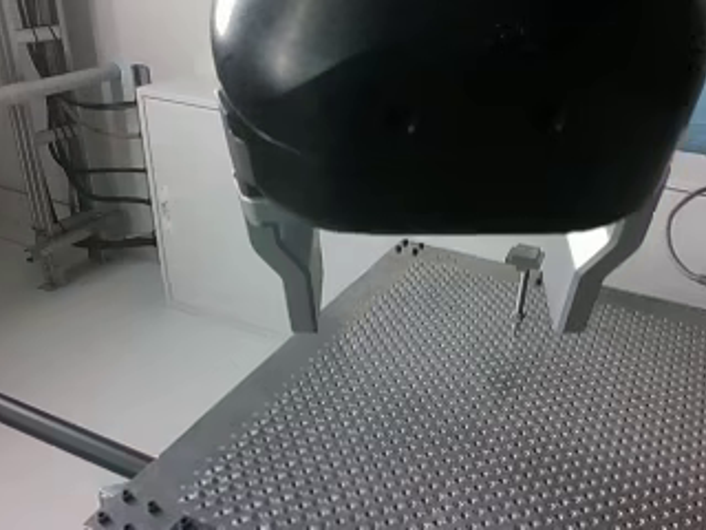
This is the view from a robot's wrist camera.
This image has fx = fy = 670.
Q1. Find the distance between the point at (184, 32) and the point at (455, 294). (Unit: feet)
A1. 4.9

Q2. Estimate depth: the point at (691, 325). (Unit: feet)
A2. 3.1

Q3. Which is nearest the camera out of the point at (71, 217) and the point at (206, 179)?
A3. point at (206, 179)

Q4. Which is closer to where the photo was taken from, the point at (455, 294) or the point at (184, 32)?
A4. point at (455, 294)

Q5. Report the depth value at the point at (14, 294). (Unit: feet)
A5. 7.6

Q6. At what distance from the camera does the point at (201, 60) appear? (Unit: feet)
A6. 6.9

